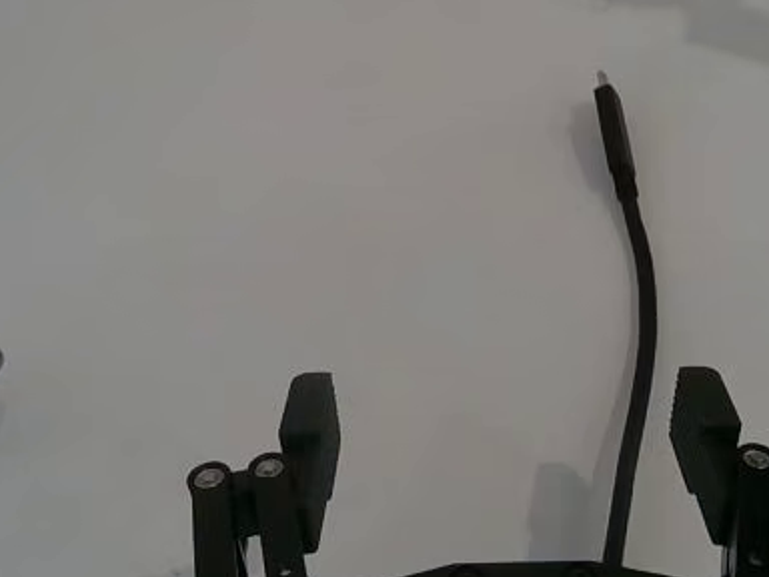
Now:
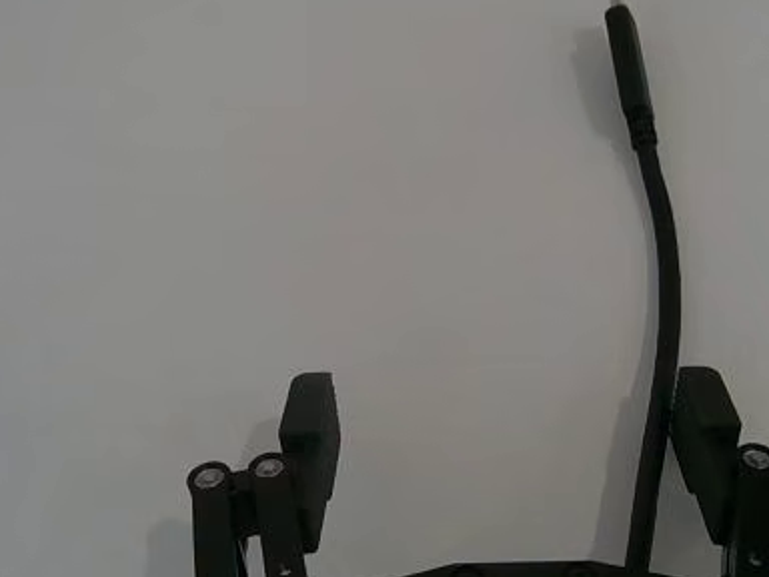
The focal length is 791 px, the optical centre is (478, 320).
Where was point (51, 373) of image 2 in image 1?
[132, 387]
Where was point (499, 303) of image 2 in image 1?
[503, 333]
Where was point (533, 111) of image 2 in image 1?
[535, 174]
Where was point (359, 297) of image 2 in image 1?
[386, 327]
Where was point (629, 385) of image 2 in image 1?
[612, 401]
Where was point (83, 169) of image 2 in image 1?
[160, 223]
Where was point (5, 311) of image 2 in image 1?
[95, 337]
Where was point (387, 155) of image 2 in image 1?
[411, 211]
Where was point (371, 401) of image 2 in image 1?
[394, 412]
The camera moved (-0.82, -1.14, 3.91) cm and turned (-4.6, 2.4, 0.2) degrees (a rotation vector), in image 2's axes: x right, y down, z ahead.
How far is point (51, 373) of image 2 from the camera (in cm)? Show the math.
Match in image 1: (132, 387)
Lens distortion: small
Without the rotation = (132, 387) rotated by (4.6, -2.4, -0.2) degrees = (93, 325)
Shift in y = 325 - 373 = -48 px
Pixels from centre = 325 - 320 = 5 px
Depth = (focal length · move down - pixels from centre · move ahead) / shift = (791 · (-1.14) - 5 · 3.91) / (-48) = (-901.74 - 19.55) / (-48) = -921.29 / (-48) = 19.2 cm
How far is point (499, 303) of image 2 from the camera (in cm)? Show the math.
Match in image 1: (503, 333)
Lens distortion: small
Without the rotation = (503, 333) rotated by (4.6, -2.4, -0.2) degrees = (470, 269)
Shift in y = 269 - 303 = -34 px
Pixels from centre = 269 - 320 = -51 px
Depth = (focal length · move down - pixels from centre · move ahead) / shift = (791 · (-1.14) - (-51) · 3.91) / (-34) = (-901.74 - (-199.41)) / (-34) = -702.33 / (-34) = 20.7 cm
